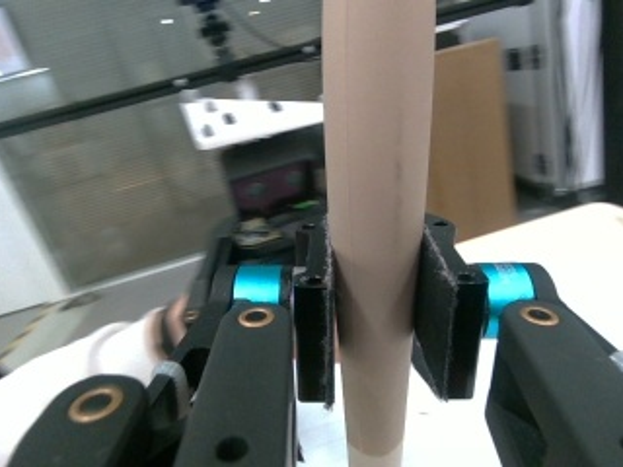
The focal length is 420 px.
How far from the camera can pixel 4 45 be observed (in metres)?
2.438

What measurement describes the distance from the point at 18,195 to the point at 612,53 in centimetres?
306.3

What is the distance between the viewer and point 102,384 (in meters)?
0.059

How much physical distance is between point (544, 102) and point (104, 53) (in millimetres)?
2371

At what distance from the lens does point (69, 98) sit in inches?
99.20

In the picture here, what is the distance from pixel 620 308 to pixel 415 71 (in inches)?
18.23

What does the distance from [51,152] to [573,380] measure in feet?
9.999

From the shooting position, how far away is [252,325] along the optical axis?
0.068 m

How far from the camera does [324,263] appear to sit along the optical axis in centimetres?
8.4

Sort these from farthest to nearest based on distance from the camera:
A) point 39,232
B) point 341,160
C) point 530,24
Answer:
point 39,232 → point 530,24 → point 341,160

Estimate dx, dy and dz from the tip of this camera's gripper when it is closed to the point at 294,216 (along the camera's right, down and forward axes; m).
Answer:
(-0.021, -0.015, 0.107)

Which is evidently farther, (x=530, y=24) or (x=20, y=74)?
(x=20, y=74)

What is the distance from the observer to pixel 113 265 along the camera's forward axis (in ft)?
9.341

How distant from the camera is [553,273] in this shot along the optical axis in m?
0.503

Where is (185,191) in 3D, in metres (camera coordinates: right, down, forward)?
(-0.799, -0.268, 2.732)

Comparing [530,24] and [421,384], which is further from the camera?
[530,24]

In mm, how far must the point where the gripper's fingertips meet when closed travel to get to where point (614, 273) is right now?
493

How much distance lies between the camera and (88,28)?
2.410 metres

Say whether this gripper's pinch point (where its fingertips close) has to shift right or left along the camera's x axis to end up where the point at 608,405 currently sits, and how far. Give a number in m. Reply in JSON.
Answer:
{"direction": "right", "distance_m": 0.023}

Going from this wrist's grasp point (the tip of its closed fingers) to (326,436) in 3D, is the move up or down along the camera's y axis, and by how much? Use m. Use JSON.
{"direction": "down", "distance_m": 0.172}

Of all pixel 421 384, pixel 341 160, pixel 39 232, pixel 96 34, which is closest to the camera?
pixel 341 160

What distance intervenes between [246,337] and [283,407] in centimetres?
1.6

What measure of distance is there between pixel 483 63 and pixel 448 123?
0.927 ft

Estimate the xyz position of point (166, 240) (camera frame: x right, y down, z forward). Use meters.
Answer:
(-0.953, 0.044, 2.822)

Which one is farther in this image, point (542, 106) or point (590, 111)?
point (542, 106)

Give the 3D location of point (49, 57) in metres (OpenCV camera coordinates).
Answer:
(-1.491, -1.006, 2.448)

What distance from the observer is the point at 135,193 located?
2.712 m
